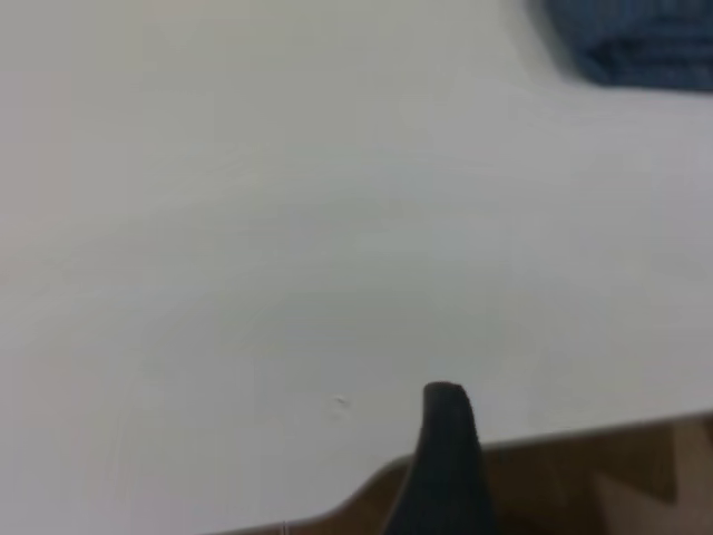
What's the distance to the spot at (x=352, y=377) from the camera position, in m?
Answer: about 0.402 m
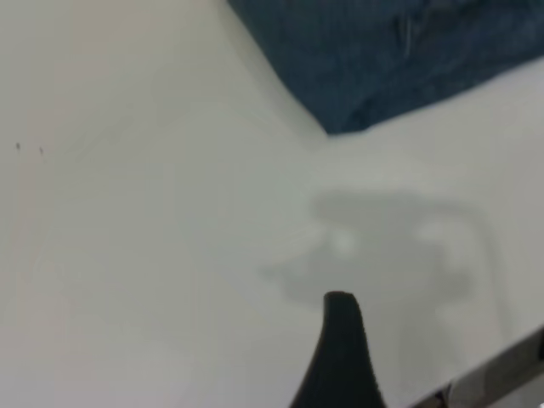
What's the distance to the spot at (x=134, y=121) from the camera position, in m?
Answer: about 0.464 m
